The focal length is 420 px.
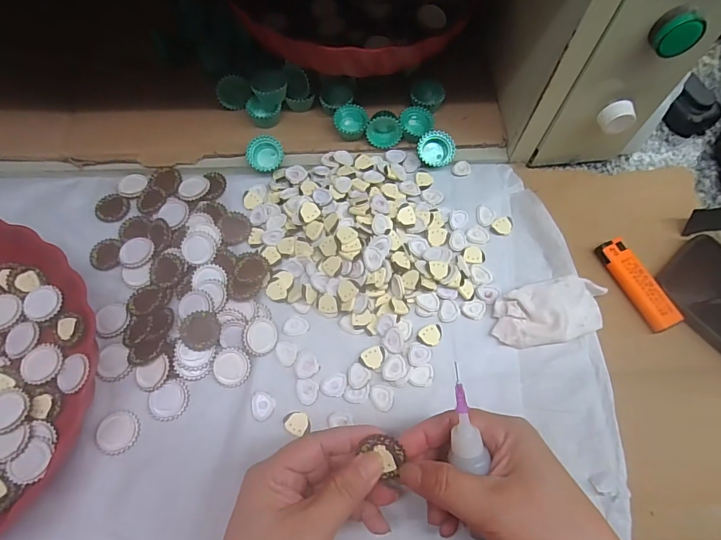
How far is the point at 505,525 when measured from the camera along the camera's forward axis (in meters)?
0.20

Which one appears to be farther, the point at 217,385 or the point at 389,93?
the point at 389,93

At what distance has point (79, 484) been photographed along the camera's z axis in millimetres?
277

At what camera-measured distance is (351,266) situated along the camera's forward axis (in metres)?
0.32

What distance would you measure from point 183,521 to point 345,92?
1.226ft

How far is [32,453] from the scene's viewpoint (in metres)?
0.28

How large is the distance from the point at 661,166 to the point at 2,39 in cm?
71.8

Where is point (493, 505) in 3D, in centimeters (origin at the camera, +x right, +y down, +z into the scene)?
(6.7, 11.8, 20.9)

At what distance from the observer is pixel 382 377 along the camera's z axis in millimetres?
307

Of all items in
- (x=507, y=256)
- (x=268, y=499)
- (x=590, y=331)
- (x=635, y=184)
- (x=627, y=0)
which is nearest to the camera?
(x=268, y=499)

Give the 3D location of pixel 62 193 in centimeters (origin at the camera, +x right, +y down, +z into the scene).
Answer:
(-26.6, -6.9, 36.8)

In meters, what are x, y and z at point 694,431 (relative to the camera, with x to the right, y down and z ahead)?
(0.246, 0.119, 0.309)

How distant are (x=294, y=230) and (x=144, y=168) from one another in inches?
6.08

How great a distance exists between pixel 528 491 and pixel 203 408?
0.22m

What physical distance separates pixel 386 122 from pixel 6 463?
38.7 centimetres

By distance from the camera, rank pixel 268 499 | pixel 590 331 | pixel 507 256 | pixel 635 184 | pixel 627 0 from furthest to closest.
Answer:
pixel 635 184 → pixel 507 256 → pixel 590 331 → pixel 627 0 → pixel 268 499

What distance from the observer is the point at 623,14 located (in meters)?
0.27

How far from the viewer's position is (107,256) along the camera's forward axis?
1.130 feet

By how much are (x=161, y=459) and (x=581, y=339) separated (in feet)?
1.04

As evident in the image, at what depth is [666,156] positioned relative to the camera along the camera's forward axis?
42.0cm

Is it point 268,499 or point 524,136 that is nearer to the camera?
point 268,499

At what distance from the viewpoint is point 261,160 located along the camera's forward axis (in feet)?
1.23
